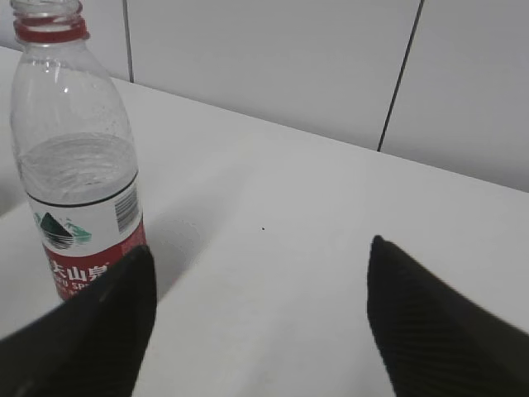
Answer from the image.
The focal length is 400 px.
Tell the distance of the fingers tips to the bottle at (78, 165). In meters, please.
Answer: 0.143 m in a straight line.
